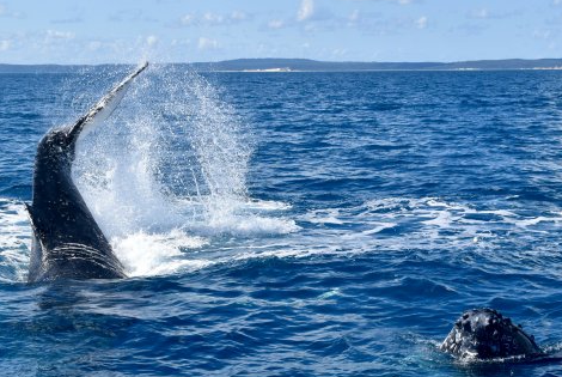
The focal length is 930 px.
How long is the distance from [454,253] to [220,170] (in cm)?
2113

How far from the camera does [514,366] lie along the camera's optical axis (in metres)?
14.8

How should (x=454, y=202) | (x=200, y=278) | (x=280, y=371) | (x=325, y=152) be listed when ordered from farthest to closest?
(x=325, y=152) → (x=454, y=202) → (x=200, y=278) → (x=280, y=371)

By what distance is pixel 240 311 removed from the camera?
1862 centimetres

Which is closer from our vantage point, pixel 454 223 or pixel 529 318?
pixel 529 318

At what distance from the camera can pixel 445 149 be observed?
49090 mm

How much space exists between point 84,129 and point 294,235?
8.24 m

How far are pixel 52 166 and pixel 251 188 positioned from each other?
15.7 meters

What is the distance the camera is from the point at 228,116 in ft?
261

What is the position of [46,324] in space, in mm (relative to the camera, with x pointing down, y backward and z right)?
(2533, -17227, -4368)

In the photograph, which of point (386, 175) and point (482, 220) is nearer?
point (482, 220)

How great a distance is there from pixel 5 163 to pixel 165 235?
2025 centimetres

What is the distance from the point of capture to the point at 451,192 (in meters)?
33.7

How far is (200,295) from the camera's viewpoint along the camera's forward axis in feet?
64.8

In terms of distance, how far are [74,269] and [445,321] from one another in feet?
26.2

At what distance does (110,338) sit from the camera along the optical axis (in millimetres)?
16614

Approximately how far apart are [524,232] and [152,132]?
37696 mm

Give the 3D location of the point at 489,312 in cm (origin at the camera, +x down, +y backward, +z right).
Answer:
(203, -1513, 340)

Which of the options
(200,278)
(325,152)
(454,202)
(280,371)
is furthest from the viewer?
(325,152)

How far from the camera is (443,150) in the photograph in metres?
48.5

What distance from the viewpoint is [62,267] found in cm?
2006

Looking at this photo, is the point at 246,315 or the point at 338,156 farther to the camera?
the point at 338,156

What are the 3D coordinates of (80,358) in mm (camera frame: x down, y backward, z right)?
(2860, -15601, -3375)
